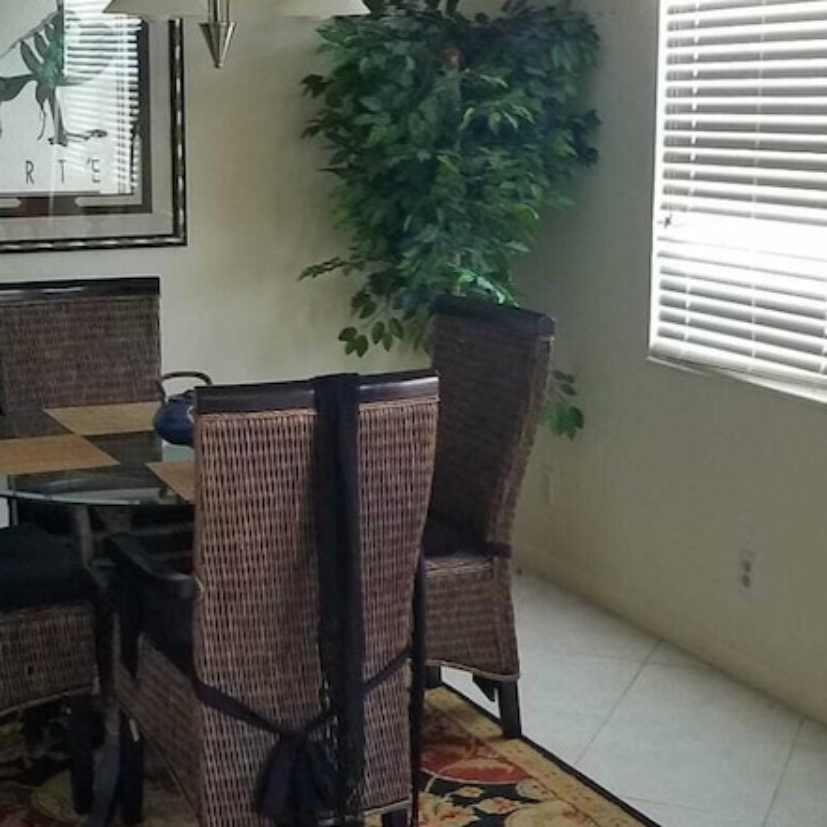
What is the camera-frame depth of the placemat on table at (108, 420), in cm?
388.1
